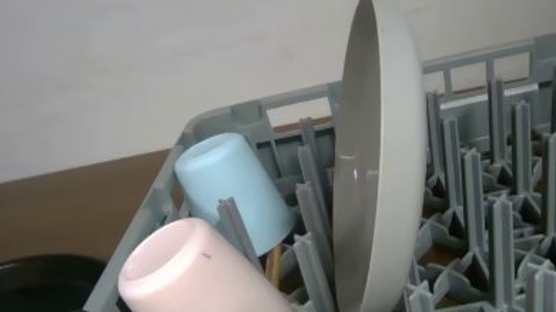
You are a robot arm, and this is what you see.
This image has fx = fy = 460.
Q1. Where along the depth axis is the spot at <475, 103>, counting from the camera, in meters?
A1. Around 0.420 m.

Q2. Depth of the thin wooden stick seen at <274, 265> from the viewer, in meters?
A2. Somewhere near 0.337 m.

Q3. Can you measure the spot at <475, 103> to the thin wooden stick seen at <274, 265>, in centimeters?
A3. About 24.2 cm, straight-line.

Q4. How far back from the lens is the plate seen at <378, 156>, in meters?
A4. The depth is 0.168 m.

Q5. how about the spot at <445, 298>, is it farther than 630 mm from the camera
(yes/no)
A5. no

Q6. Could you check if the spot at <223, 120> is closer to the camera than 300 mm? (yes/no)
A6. no

